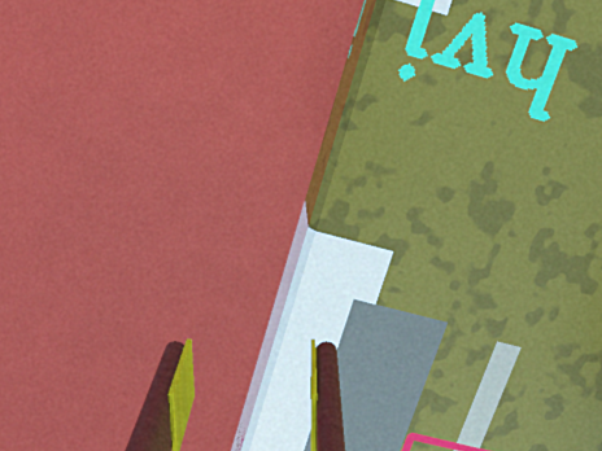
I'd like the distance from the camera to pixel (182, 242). 100.1 centimetres
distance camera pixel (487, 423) 19.9 centimetres
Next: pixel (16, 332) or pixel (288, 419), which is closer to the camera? pixel (288, 419)
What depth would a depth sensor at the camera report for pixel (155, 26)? 91.0 centimetres
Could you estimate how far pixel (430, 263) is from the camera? 18.4 centimetres
